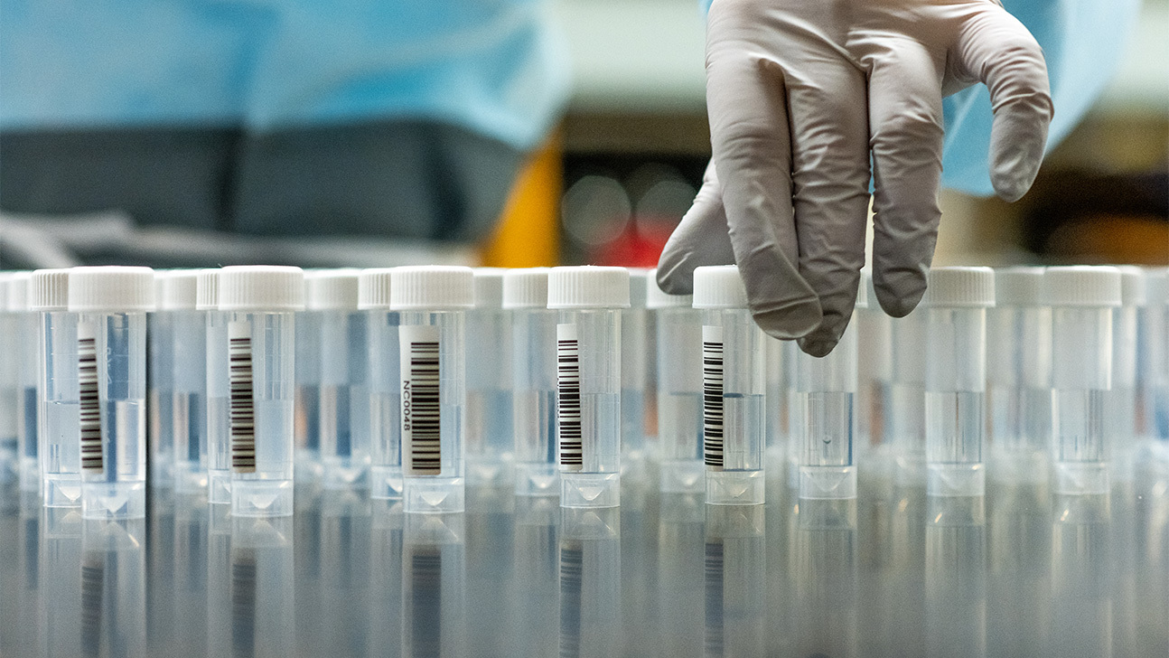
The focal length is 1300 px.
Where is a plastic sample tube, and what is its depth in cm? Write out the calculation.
Pixel: (111, 386)
Edges: (111, 267), (114, 517)
Size in pixels = sqrt((114 - 111)^2 + (517 - 267)^2) = 250 px
Physical size: about 6.0 cm
Depth = focal length * physical size / size in pixels = 1300 * 6.0 / 250 = 31.2 cm
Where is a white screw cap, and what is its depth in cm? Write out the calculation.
Pixel: (111, 289)
Edges: (69, 290), (154, 289)
Size in pixels = sqrt((154 - 69)^2 + (290 - 289)^2) = 85 px
Physical size: about 2.0 cm
Depth = focal length * physical size / size in pixels = 1300 * 2.0 / 85 = 30.6 cm
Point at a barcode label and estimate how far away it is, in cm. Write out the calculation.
Pixel: (241, 398)
Edges: (238, 322), (245, 473)
Size in pixels = sqrt((245 - 238)^2 + (473 - 322)^2) = 151 px
Physical size: about 3.6 cm
Depth = focal length * physical size / size in pixels = 1300 * 3.6 / 151 = 31.0 cm
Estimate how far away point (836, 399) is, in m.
0.330
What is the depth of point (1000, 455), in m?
0.380
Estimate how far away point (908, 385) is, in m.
0.365
